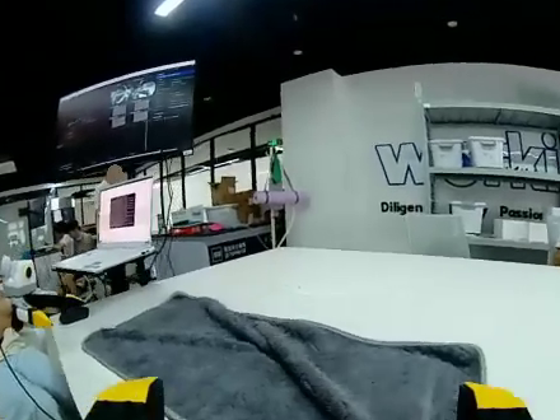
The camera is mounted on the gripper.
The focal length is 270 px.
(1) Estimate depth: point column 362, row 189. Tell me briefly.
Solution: From the viewpoint of this photo, point column 362, row 189 is 8.9 feet away.
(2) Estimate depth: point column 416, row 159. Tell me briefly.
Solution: From the viewpoint of this photo, point column 416, row 159 is 7.8 feet away.
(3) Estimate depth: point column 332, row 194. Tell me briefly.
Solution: From the viewpoint of this photo, point column 332, row 194 is 9.5 feet away.
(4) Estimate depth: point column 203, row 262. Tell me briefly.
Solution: From the viewpoint of this photo, point column 203, row 262 is 7.9 feet away.
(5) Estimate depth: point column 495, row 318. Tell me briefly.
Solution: From the viewpoint of this photo, point column 495, row 318 is 1.2 feet away.
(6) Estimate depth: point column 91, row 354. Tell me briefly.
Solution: From the viewpoint of this photo, point column 91, row 354 is 1.2 feet away.
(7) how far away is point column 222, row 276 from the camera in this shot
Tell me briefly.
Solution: Point column 222, row 276 is at a depth of 2.9 feet.
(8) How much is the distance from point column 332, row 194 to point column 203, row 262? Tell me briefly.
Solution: From point column 332, row 194 to point column 203, row 262 it is 5.0 feet.
